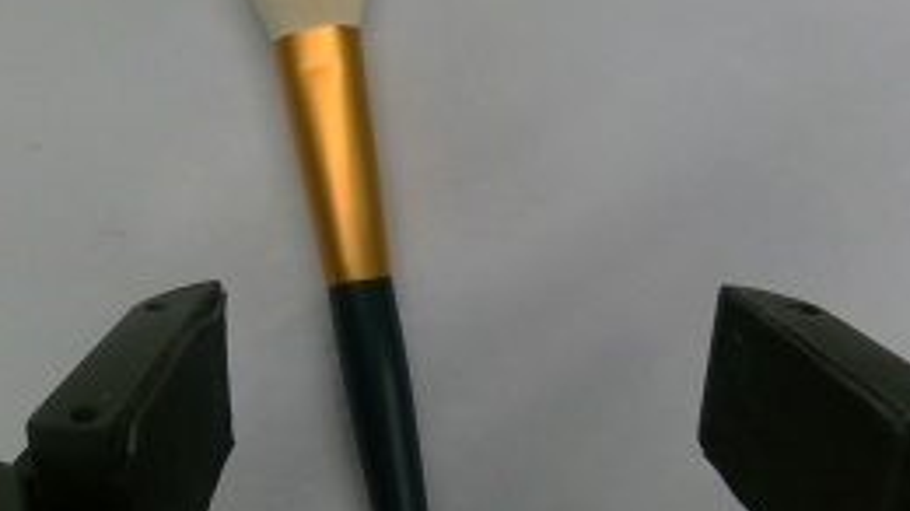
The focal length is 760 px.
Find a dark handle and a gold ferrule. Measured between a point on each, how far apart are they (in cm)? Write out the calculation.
Dark handle: pixel (362, 302), depth ≈ 14.5 cm
Gold ferrule: pixel (323, 64), depth ≈ 14.1 cm
Difference across the image ≈ 4.5 cm
Depth difference = 14.5 - 14.1 = 0.4 cm
Straight-line distance = √(difference across the image² + depth difference²) = √(4.5² + 0.4²) = 4.5 cm
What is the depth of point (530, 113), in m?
0.156
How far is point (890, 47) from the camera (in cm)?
16.2
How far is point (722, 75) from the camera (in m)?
0.159
